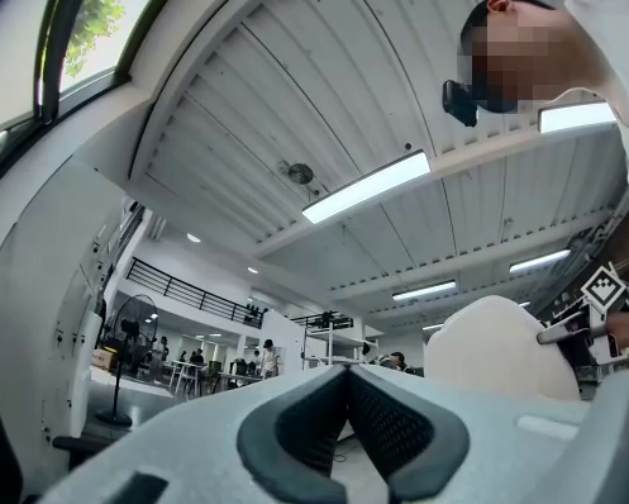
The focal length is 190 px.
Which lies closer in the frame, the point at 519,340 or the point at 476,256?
the point at 519,340

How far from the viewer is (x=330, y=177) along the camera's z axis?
1934 millimetres

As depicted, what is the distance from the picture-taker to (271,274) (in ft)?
10.28

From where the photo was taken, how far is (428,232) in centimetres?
234.6

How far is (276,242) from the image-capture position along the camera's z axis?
8.505ft

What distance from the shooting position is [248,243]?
9.402ft

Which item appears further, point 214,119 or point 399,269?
point 399,269

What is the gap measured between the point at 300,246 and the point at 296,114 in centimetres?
182.4

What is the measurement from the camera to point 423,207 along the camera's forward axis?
203.1 centimetres

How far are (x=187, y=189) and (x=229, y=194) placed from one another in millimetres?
565

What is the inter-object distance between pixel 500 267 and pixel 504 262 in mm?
173

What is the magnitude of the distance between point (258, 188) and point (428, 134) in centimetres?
179.6

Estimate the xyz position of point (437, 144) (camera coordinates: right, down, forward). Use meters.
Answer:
(1.081, -1.020, 1.433)

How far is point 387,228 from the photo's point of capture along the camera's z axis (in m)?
2.41

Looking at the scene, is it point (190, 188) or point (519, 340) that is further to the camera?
point (190, 188)

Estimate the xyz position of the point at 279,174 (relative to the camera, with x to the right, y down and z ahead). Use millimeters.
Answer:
(-380, -812, 1969)

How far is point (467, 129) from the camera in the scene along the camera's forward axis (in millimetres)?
1238

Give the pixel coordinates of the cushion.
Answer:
[498, 347]
